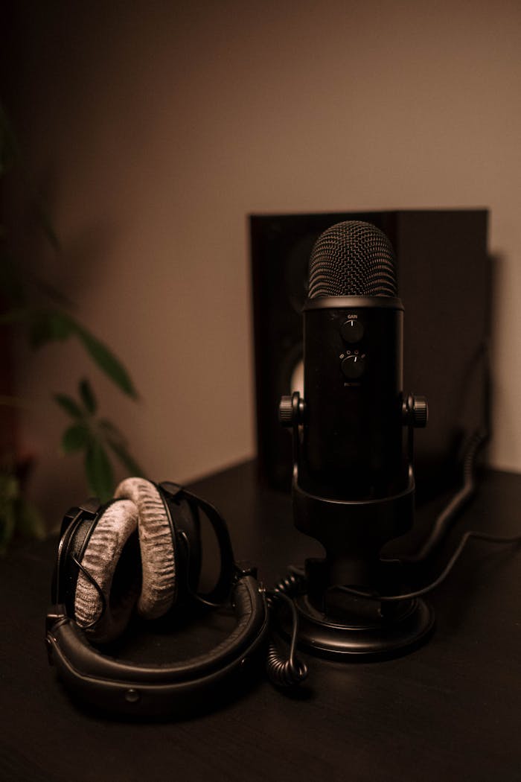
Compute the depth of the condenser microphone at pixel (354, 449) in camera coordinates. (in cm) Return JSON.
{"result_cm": 71}
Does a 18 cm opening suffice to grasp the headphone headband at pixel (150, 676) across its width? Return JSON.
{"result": true}
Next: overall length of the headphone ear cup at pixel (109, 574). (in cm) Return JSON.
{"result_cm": 9}
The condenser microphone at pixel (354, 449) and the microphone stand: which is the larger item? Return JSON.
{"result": "condenser microphone"}
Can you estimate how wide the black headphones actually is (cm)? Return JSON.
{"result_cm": 15}
